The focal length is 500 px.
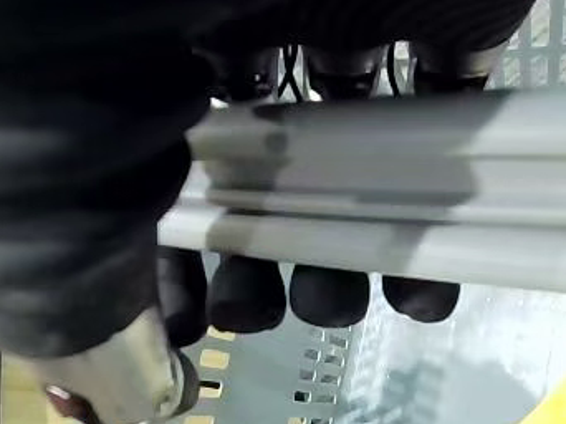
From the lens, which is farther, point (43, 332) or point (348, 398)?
point (348, 398)

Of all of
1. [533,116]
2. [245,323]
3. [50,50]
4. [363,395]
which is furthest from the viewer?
[363,395]

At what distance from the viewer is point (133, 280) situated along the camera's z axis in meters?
0.064

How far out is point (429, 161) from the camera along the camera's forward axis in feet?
0.264

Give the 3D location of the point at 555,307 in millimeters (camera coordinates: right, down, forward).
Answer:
(157, 56, 298)

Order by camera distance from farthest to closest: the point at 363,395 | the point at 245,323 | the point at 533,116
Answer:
the point at 363,395, the point at 245,323, the point at 533,116

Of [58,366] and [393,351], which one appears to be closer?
[58,366]

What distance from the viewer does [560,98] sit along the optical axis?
74 mm

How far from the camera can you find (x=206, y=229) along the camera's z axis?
0.102 metres

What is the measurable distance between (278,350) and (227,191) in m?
0.185

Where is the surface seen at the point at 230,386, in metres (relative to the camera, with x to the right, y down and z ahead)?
(-0.025, 0.084, 0.233)

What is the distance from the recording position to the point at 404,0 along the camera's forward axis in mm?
76

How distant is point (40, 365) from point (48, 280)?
0.70 inches

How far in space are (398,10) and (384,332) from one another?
0.928 feet

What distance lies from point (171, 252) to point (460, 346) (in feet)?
0.846

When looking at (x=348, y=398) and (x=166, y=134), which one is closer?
(x=166, y=134)

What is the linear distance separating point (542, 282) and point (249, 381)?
7.44 inches

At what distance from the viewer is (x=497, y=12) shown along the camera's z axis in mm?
82

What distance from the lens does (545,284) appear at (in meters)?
0.080

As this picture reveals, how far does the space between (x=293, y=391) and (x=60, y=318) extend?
24.0cm

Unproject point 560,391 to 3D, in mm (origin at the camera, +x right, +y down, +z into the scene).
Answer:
(129, 84, 236)

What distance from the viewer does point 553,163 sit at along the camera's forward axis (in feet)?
0.245

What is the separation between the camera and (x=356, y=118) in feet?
0.277
